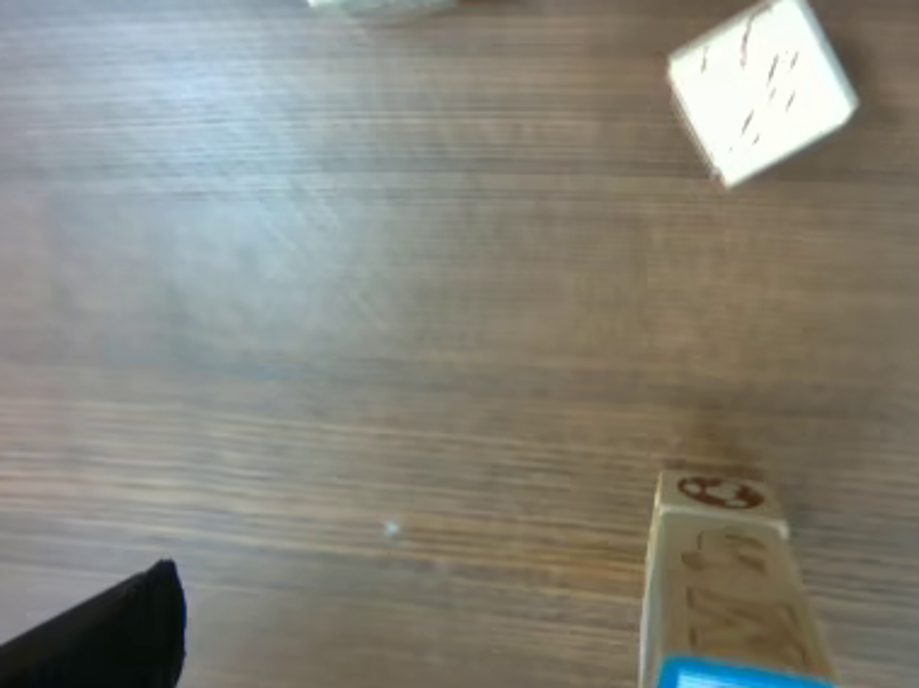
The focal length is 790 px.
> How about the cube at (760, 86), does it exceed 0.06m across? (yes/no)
no
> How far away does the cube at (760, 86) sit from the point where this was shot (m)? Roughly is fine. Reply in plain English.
The cube at (760, 86) sits 0.17m from the camera.
